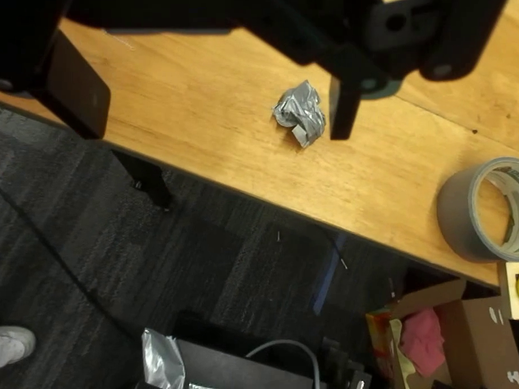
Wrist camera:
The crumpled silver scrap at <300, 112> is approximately 49mm in width.
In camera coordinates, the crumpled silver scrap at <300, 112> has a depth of 361mm.
